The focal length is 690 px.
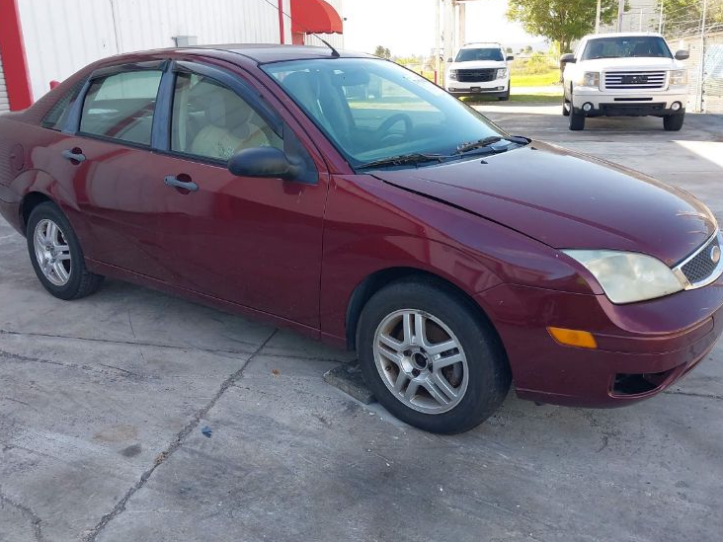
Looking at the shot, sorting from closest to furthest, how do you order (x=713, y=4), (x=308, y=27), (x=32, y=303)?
(x=32, y=303)
(x=308, y=27)
(x=713, y=4)

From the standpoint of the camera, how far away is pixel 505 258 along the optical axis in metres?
2.69

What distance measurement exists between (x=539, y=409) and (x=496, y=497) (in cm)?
75

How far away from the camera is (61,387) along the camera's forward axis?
11.8 ft

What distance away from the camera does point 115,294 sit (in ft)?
16.2

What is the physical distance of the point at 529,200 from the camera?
294 centimetres

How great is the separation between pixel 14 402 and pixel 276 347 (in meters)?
1.40

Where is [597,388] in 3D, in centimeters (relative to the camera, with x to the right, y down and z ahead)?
(92, 46, 272)

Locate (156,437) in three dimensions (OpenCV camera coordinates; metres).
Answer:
(-0.93, 0.75, 3.11)

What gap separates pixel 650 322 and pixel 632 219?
519mm

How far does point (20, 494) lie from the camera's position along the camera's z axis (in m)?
2.71

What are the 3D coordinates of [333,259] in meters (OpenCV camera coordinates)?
(-0.13, -0.06, 3.18)

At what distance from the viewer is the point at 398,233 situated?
2.94 m

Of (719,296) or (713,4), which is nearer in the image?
(719,296)

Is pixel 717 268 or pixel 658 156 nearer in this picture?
pixel 717 268

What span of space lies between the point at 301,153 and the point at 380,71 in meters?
1.22

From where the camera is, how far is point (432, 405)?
311cm

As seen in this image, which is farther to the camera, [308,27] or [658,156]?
[308,27]

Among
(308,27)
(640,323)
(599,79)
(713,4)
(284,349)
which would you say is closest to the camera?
(640,323)

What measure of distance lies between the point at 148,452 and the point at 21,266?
3.40 m

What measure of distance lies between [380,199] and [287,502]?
4.28ft

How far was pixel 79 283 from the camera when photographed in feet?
15.2

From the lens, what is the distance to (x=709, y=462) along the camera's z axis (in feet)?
9.68
